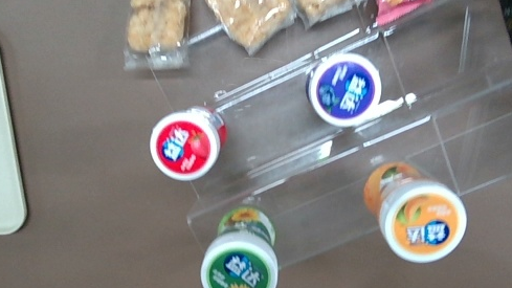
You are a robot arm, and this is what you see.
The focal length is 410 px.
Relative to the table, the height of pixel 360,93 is 0.171 meters.
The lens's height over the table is 0.490 meters.
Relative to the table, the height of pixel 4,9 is 0.000 meters.
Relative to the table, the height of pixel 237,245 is 0.231 meters.
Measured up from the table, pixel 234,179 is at 0.000 meters.
